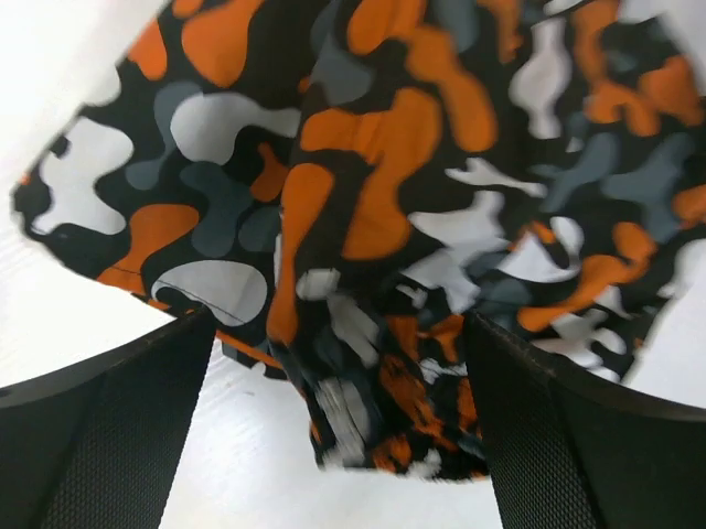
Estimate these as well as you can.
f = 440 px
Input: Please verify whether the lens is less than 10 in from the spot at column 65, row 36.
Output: yes
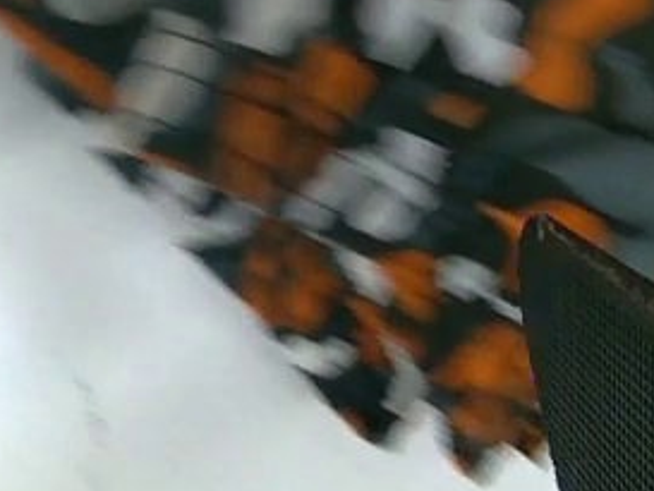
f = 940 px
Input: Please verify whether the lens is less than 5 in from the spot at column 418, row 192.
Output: no
